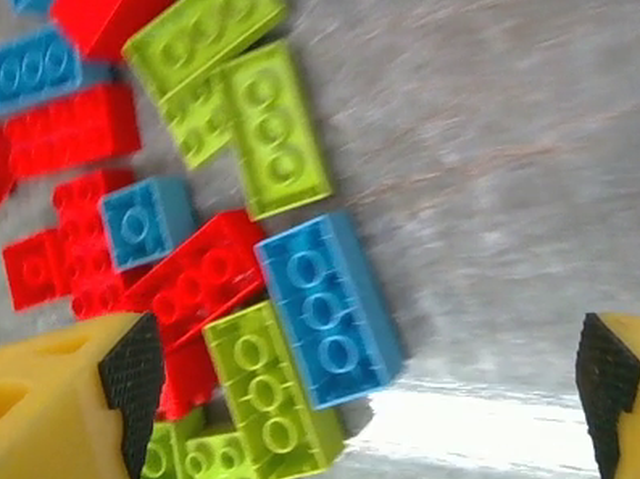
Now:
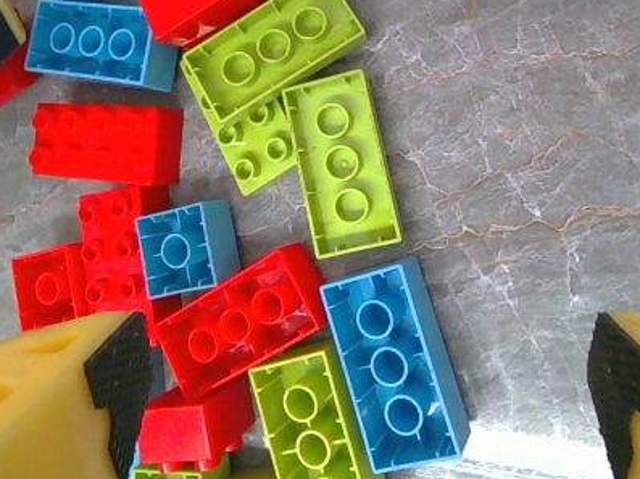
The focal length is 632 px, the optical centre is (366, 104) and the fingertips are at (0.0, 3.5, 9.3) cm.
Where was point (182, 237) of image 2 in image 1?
[139, 214]
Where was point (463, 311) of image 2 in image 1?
[393, 257]
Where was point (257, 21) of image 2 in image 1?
[187, 9]
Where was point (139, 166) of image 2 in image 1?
[99, 153]
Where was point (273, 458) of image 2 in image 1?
[230, 405]
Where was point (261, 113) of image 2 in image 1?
[200, 92]
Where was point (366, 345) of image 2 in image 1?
[302, 294]
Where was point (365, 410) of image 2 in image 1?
[307, 353]
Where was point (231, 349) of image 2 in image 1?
[188, 309]
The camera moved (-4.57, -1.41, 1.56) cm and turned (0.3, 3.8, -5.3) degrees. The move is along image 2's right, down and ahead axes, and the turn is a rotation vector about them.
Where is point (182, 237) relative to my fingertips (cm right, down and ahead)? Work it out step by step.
In image 1: (139, 214)
Lens distortion: small
Corrected for the turn = (139, 214) rotated by (-0.3, -3.8, 5.3) degrees = (81, 196)
Disparity in x = 81 - 182 = -101 px
Pixels from centre = 81 - 366 = -285 px
Depth = (focal length * move right - pixels from centre * move ahead) / disparity = (632 * (-4.57) - (-285) * 1.56) / (-101) = (-2888.24 - (-444.6)) / (-101) = -2443.64 / (-101) = 24.2 cm
Right of the camera = (x - centre x) * depth / focal length = (182 - 366) * 24.2 / 632 = -7.0 cm
Down from the camera = (y - centre y) * depth / focal length = (237 - 104) * 24.2 / 632 = 5.1 cm
Offset = (right, down, depth) - fingertips = (-7.0, 5.1, 24.2) - (0.0, 3.5, 9.3) = (-7.0, 1.6, 14.9) cm
Between the fingers? no
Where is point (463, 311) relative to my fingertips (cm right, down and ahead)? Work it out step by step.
In image 1: (393, 257)
Lens distortion: small
Corrected for the turn = (393, 257) rotated by (-0.3, -3.8, 5.3) degrees = (337, 260)
Disparity in x = 337 - 463 = -126 px
Pixels from centre = 337 - 366 = -29 px
Depth = (focal length * move right - pixels from centre * move ahead) / disparity = (632 * (-4.57) - (-29) * 1.56) / (-126) = (-2888.24 - (-45.24)) / (-126) = -2843 / (-126) = 22.6 cm
Right of the camera = (x - centre x) * depth / focal length = (463 - 366) * 22.6 / 632 = 3.5 cm
Down from the camera = (y - centre y) * depth / focal length = (311 - 104) * 22.6 / 632 = 7.4 cm
Offset = (right, down, depth) - fingertips = (3.5, 7.4, 22.6) - (0.0, 3.5, 9.3) = (3.5, 3.9, 13.3) cm
Between the fingers? no
